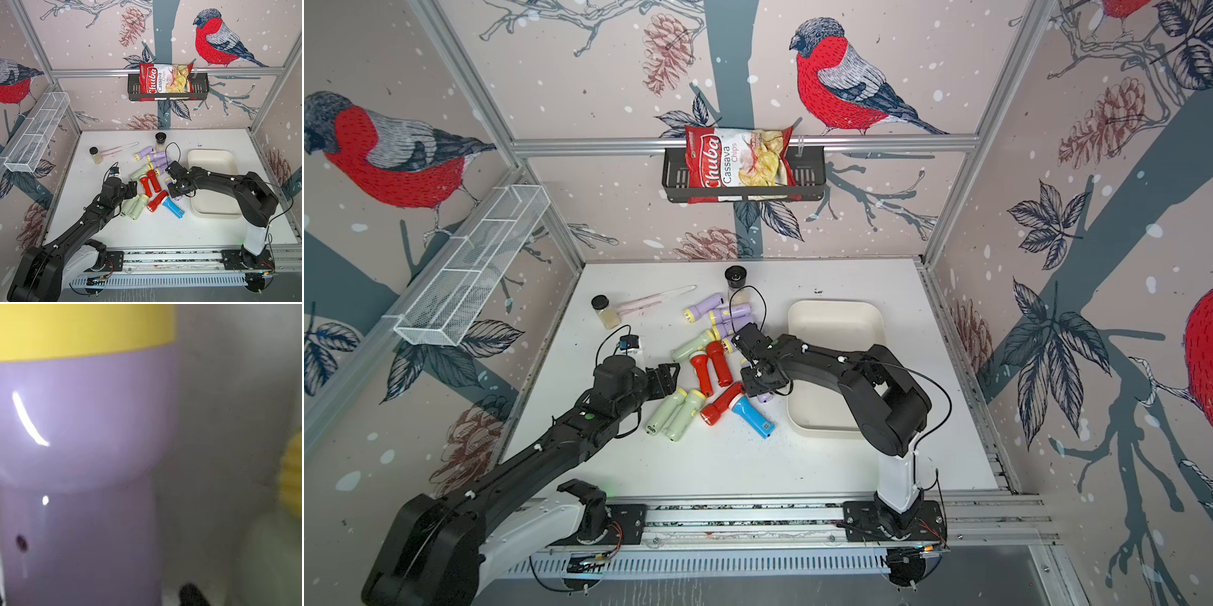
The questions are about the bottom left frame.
Prompt: Looking at this photo, what's the depth of the spot at x=3, y=453?
Response: 6.0 cm

Prompt: What's the distance between the spot at x=113, y=593 and the lilac flashlight at x=65, y=415?
Response: 3.5 cm

Prompt: Estimate how far from the lens the spot at x=173, y=522 is.
Response: 11.0 cm

Prompt: how far away is the spot at x=113, y=593 from the camera in this shot
Response: 7.3 cm

Prompt: Tell which is farther away: the spot at x=258, y=419 or the lilac flashlight at x=65, y=415.
Response: The spot at x=258, y=419

Prompt: which is nearer, the spot at x=292, y=469 or the spot at x=267, y=461
Response: The spot at x=292, y=469

Prompt: Where along the depth axis is the spot at x=247, y=541, counting from the camera?
Response: 9.0 cm

